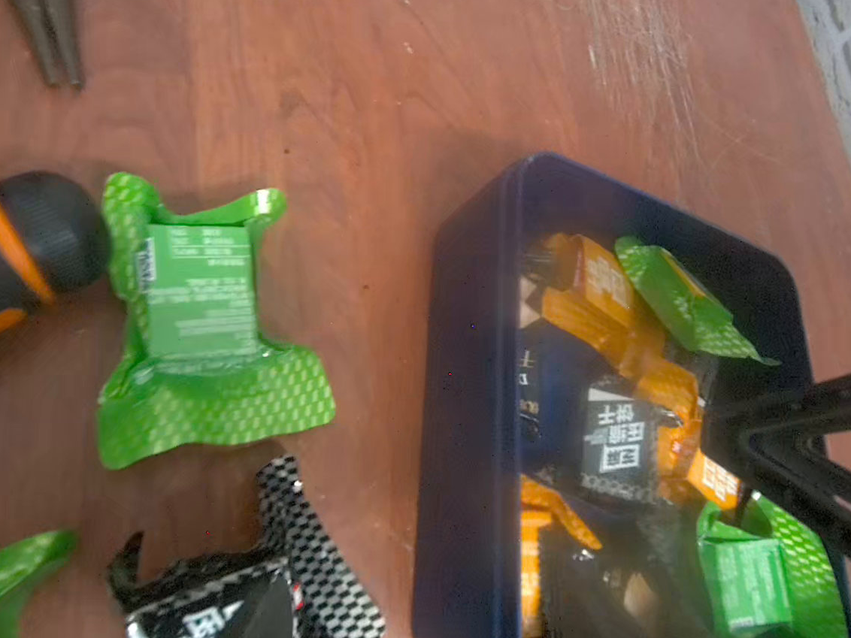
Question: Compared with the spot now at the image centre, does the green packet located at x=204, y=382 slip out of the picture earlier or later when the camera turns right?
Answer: Earlier

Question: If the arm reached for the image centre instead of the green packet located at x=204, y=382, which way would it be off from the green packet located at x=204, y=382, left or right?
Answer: Right

